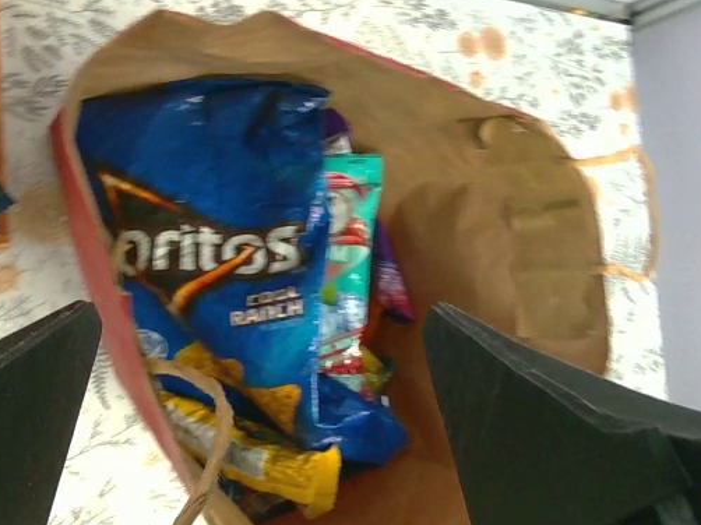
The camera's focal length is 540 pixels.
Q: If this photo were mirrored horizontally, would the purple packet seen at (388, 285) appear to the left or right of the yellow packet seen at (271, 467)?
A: Left.
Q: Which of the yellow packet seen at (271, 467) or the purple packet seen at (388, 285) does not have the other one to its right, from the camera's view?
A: The purple packet.
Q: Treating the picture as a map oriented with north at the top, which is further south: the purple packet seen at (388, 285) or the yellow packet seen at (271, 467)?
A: The yellow packet.
